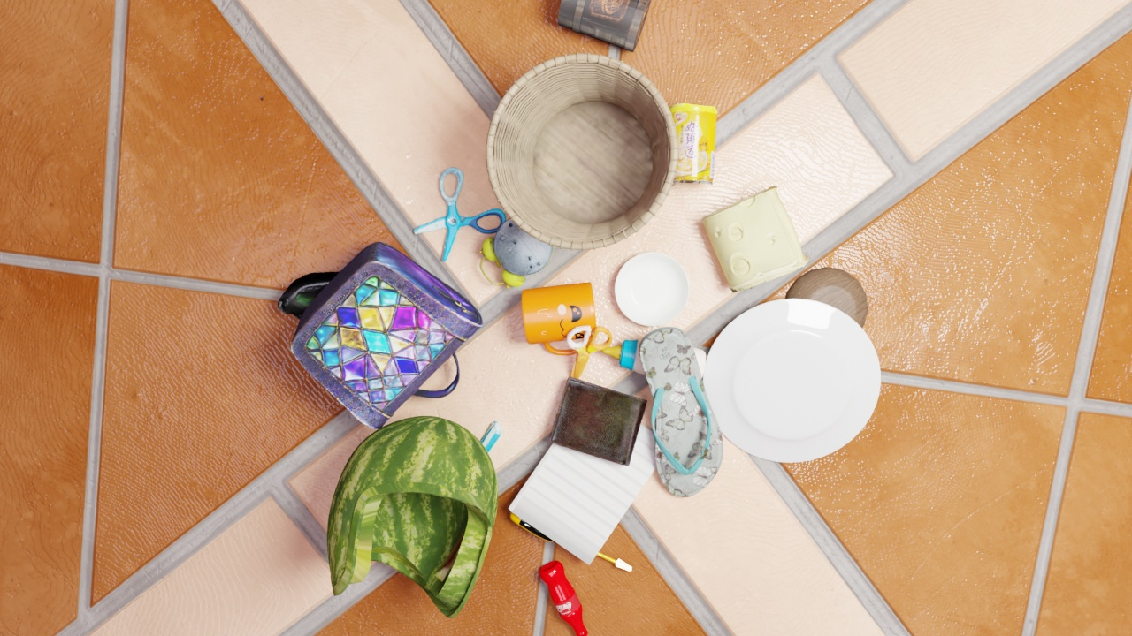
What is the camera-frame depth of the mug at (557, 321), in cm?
114.0
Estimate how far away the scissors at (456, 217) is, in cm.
115.7
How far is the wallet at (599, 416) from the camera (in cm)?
115.4
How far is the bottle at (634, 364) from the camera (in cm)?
114.2
